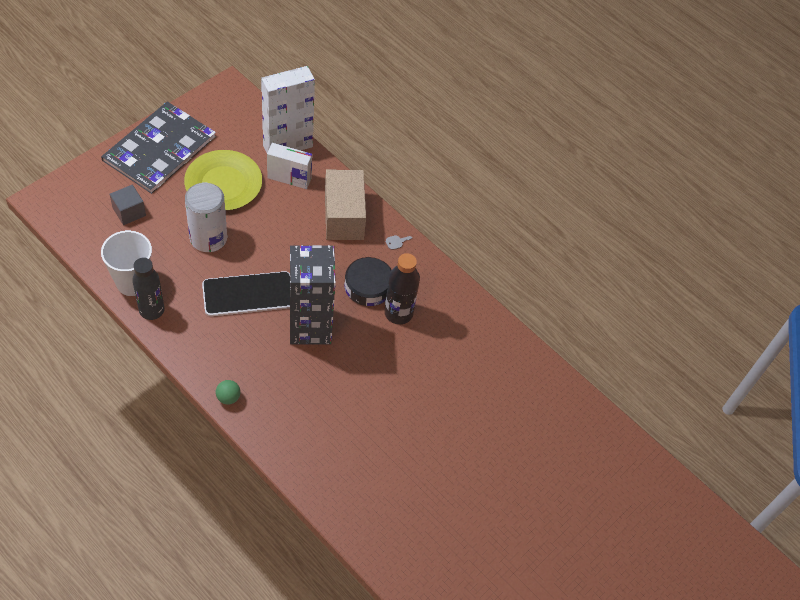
Could you estimate how far the cup at pixel (124, 257) is from the camera? Reply in plain English. Around 6.1 ft.
Give me the depth of the can at pixel (367, 281). Reply in plain English. Roughly 6.2 ft from the viewpoint.
Say the depth of the box at pixel (288, 109). Reply in plain English. It's 6.4 ft away.
Could you work out the distance between the can at pixel (367, 281) and the box at pixel (288, 109)? Reply in plain English. Close to 1.2 ft.
Where along the depth axis is the plate at pixel (227, 175), counting from the camera? Reply in plain English. Around 6.6 ft.
depth of the spot at pixel (197, 18)
Reply in plain English. It's about 10.7 ft away.
